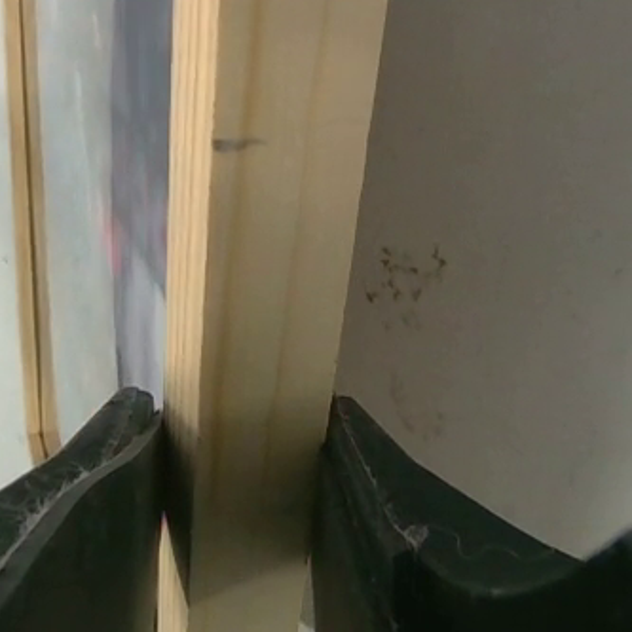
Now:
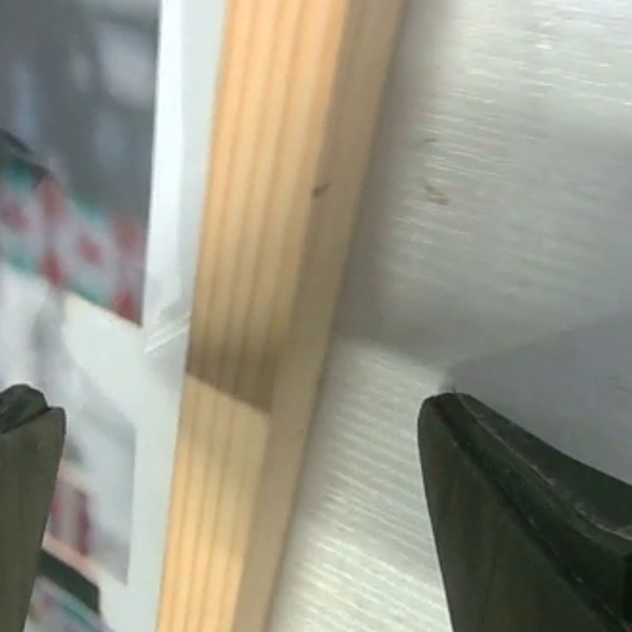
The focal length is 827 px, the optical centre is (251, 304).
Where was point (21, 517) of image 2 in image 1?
on the gripper
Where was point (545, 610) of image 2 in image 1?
on the gripper
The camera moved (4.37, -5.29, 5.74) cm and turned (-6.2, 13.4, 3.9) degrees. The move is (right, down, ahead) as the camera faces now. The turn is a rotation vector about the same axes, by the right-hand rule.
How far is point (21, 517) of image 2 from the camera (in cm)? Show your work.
Match in image 1: it moves with the camera, so can't triangulate
Depth by eye ≈ 12.8 cm
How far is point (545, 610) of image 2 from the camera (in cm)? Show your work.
Match in image 1: it moves with the camera, so can't triangulate
Depth by eye ≈ 8.9 cm
